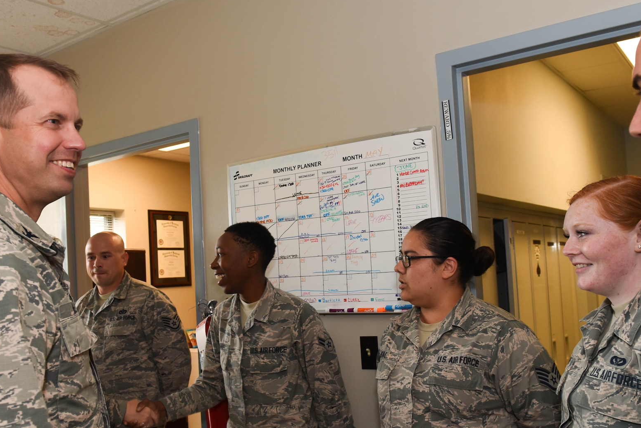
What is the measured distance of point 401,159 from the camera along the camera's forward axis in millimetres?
2268

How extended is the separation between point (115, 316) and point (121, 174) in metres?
3.50

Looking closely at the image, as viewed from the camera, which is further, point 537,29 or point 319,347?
point 319,347

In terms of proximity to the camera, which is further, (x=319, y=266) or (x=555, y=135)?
(x=555, y=135)

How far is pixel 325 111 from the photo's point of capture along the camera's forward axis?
2.54 metres

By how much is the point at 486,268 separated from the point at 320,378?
0.85m

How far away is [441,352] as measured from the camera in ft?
6.11

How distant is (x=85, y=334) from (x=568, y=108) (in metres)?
4.42

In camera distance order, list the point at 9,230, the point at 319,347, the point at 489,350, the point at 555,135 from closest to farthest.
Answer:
the point at 9,230 → the point at 489,350 → the point at 319,347 → the point at 555,135

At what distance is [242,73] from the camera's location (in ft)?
9.41

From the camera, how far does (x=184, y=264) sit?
22.4 ft

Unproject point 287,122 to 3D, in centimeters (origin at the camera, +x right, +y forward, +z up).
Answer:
(-16, 268, 46)

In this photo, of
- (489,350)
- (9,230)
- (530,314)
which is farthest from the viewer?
(530,314)

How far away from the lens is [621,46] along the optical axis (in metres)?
3.73

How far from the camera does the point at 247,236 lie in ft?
8.53

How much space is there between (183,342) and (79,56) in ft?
6.85

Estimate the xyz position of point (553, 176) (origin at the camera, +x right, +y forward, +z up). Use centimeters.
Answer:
(178, 399, 28)

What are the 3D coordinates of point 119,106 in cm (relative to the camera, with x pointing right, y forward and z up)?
(-128, 346, 68)

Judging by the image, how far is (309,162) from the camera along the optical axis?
8.43 ft

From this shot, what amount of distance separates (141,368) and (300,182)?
1.46 meters

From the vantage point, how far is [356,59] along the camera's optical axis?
8.00 ft

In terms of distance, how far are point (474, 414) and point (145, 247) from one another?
538 centimetres

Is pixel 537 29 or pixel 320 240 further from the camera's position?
pixel 320 240
